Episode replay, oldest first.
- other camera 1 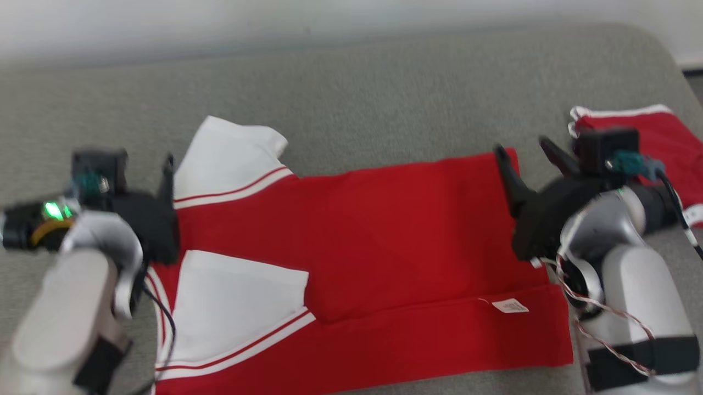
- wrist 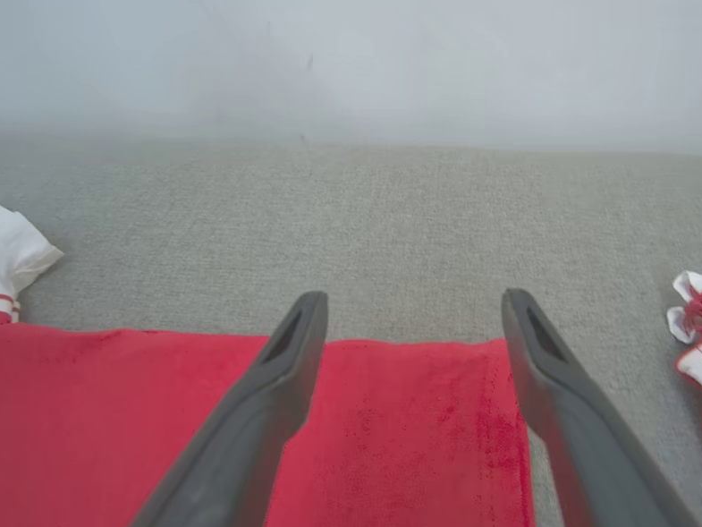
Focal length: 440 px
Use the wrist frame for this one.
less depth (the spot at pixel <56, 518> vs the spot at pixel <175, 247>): The spot at pixel <56, 518>.
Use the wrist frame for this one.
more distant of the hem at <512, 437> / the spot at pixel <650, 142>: The spot at pixel <650, 142>.
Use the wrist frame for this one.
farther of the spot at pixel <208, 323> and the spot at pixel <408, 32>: The spot at pixel <408, 32>.
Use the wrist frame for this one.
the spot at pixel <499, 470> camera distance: 17.0 centimetres.
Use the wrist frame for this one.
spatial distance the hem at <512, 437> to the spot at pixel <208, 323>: 16.5 centimetres.
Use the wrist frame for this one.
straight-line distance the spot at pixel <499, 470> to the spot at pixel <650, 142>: 44.1 centimetres.
